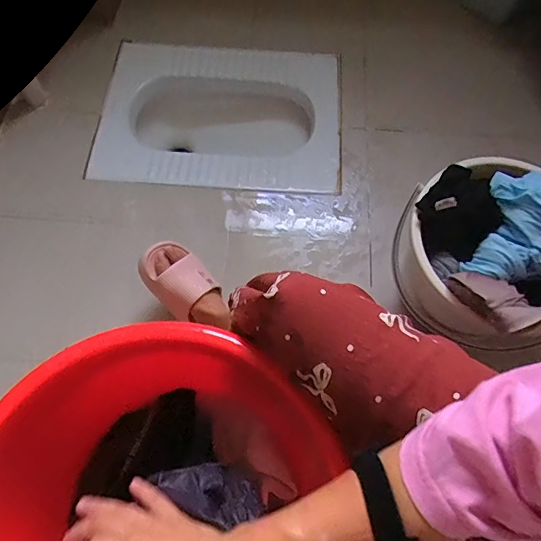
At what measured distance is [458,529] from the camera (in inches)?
10.93

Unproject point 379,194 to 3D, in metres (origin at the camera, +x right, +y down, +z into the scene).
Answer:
(0.233, -0.162, 0.917)

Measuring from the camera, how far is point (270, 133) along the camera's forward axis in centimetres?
112.3

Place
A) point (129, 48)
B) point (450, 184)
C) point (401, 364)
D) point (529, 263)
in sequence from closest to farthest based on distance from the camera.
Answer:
point (401, 364) → point (529, 263) → point (450, 184) → point (129, 48)

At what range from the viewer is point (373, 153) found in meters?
0.96

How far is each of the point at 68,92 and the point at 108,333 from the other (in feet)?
2.67

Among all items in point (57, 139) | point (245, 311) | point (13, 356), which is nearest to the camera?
point (245, 311)

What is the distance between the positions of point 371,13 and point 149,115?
607mm

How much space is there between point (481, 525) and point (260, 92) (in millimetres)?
1003

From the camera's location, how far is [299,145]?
108.6 cm

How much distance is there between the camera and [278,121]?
110.6cm

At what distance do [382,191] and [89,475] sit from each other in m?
0.74

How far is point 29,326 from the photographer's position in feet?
2.69

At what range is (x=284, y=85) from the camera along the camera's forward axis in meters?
1.03

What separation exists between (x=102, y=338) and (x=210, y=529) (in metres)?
0.22

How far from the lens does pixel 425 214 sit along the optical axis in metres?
0.65

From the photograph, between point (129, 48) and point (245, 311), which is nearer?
point (245, 311)

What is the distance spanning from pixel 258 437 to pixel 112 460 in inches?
7.67

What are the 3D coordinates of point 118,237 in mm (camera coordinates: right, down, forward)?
(-312, -68, 878)

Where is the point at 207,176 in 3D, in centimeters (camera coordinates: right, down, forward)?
(-14.2, -21.0, 96.0)

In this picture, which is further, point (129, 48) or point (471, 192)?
point (129, 48)

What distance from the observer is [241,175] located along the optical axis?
96.3 centimetres

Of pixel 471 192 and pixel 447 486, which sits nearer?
pixel 447 486
